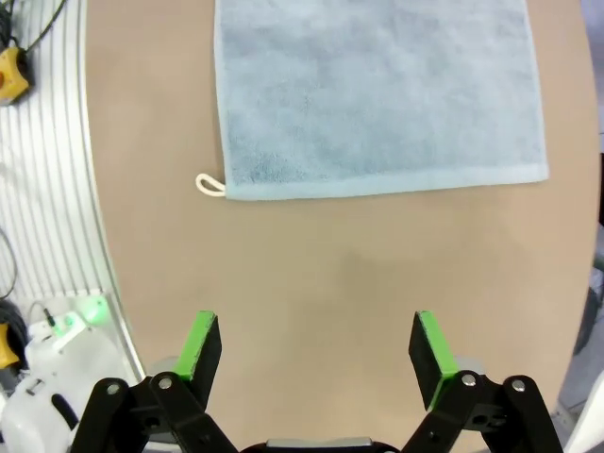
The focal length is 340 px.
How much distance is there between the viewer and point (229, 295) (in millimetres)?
345

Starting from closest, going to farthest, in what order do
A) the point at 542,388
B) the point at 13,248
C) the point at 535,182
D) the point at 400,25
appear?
1. the point at 400,25
2. the point at 535,182
3. the point at 542,388
4. the point at 13,248

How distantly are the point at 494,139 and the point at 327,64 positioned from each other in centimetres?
18.4

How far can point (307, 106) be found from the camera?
0.299 metres

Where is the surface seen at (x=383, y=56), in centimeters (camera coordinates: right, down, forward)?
(7.5, -16.7, 28.7)

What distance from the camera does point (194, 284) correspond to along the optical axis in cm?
34.2

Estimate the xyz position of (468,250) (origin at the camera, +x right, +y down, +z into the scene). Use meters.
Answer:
(0.175, 0.018, 0.334)

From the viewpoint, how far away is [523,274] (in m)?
0.343

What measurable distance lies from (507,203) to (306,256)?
0.731 ft

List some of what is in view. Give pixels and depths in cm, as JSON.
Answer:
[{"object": "towel", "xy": [377, 94], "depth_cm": 29.6}]

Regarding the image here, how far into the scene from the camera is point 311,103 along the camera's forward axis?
299 millimetres

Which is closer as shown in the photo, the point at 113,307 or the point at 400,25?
the point at 400,25

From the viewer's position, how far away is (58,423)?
1.062 ft

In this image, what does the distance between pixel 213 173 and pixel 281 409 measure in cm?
28.7

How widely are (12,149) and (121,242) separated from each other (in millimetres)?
372

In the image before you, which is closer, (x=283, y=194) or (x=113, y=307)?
(x=283, y=194)

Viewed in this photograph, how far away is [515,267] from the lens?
0.340 meters

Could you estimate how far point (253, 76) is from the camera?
0.958 feet
